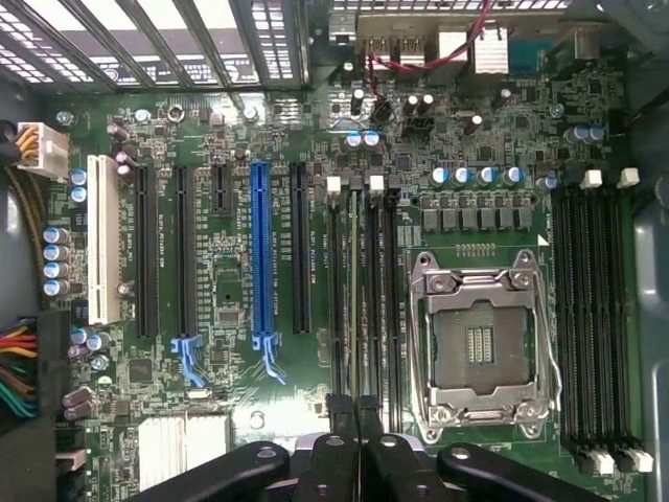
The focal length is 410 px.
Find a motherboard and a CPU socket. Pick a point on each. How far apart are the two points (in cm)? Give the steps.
Motherboard: pixel (275, 255), depth ≈ 22.3 cm
CPU socket: pixel (482, 361), depth ≈ 22.2 cm
Difference in the image plane ≈ 12.6 cm
Depth difference = 22.3 − 22.2 = 0.1 cm
Straight-line distance = √(difference in the image plane² + depth difference²) = √(12.6² + 0.1²) = 12.6 cm
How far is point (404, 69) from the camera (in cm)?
21.2
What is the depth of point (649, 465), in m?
0.208
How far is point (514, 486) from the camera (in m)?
0.082
